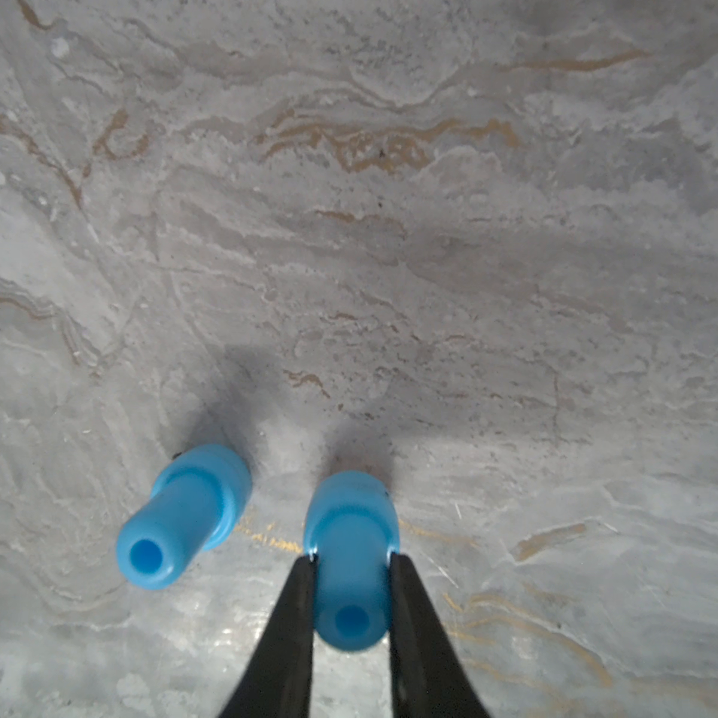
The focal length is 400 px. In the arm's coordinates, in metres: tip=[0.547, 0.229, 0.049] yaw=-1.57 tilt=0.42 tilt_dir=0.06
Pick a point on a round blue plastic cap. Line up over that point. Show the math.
Round blue plastic cap: at (188, 517)
Where the gripper would land: (359, 580)
Offset right in the image ≈ -0.043 m
Offset up in the image ≈ 0.011 m
Image right, in the arm's axes = (cos(yaw), sin(yaw)) = (cos(-1.57), sin(-1.57)) = (0.001, -1.000)
Image up, in the arm's axes = (-sin(yaw), cos(yaw)) = (1.000, 0.001)
Move = offset right × image right + offset up × image up = -0.043 × (0.001, -1.000) + 0.011 × (1.000, 0.001) = (0.011, 0.043) m
Goal = tip + move = (0.547, 0.229) + (0.011, 0.043) = (0.558, 0.272) m
Distance to move = √(0.011² + 0.043²) = 0.044 m
Lined up to begin with (within 0.02 m)? 0.044 ≥ 0.02, so no
